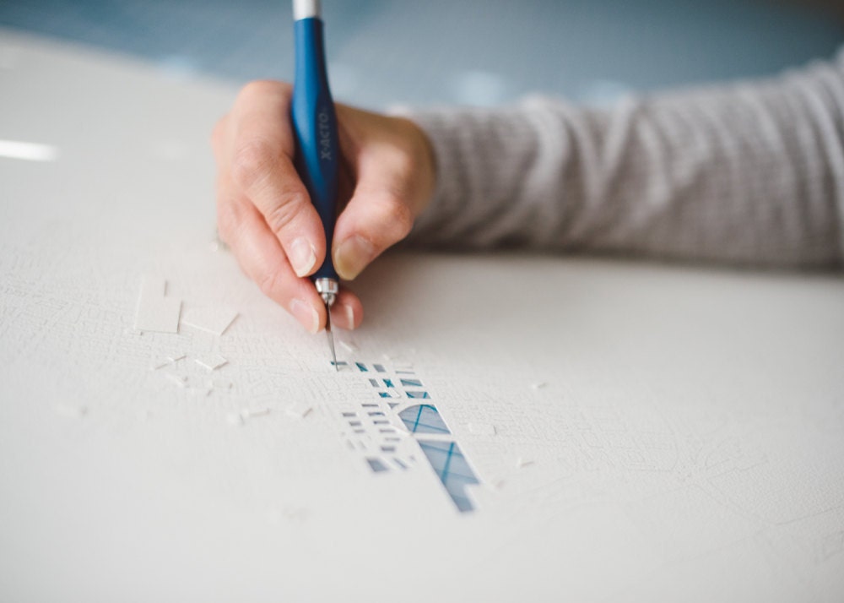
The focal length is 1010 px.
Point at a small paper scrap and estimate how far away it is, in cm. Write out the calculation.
Pixel: (209, 319)
Edge pixels: (181, 318), (234, 320)
Span in pixels = √((234 - 181)² + (320 - 318)²) = 53 px
True span ≈ 1.8 cm
Distance = focal length · true span / span in pixels = 1010 · 1.8 / 53 = 34.3 cm
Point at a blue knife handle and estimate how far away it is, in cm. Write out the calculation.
Pixel: (316, 129)
Edge pixels: (306, 20), (329, 276)
Span in pixels = √((329 - 306)² + (276 - 20)²) = 257 px
True span ≈ 9.1 cm
Distance = focal length · true span / span in pixels = 1010 · 9.1 / 257 = 35.8 cm
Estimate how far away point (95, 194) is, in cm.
39.6
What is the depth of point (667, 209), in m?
0.441
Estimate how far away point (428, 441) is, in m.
0.311
